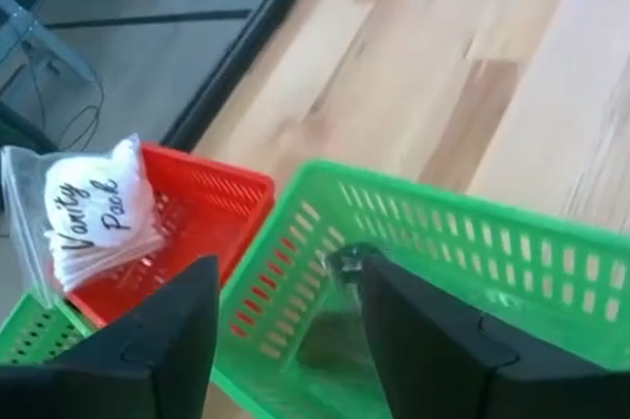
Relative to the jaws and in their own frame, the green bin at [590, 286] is 10.8 centimetres right, 2.9 centimetres down and 4.0 centimetres forward.
